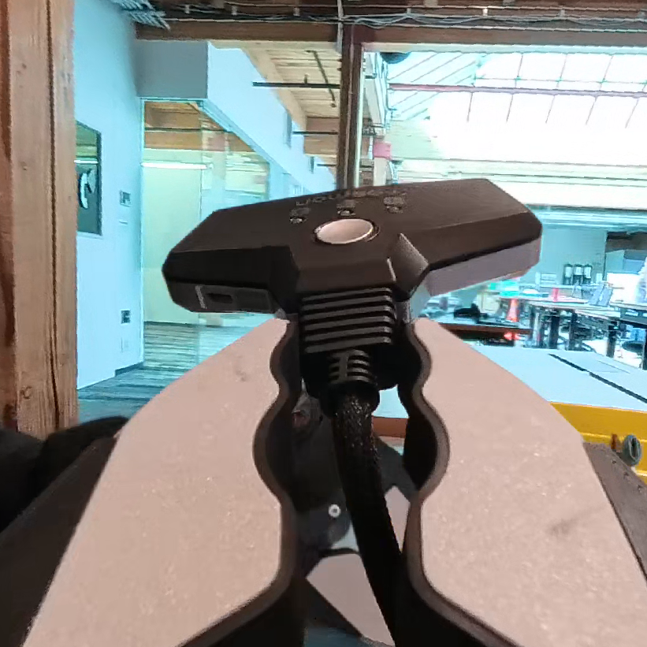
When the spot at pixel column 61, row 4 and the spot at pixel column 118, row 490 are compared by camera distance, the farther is the spot at pixel column 61, row 4.
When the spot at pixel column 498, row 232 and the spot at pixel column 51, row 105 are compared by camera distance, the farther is the spot at pixel column 51, row 105.
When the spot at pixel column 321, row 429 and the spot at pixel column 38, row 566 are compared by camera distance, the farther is the spot at pixel column 321, row 429.
